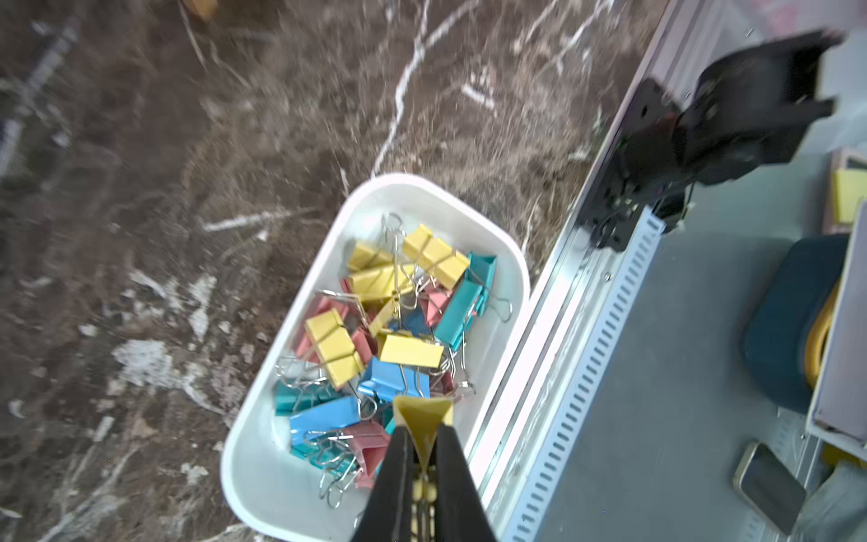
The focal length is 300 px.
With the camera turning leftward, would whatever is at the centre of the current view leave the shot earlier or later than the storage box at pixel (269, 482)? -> earlier
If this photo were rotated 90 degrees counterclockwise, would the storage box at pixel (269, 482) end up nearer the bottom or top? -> bottom
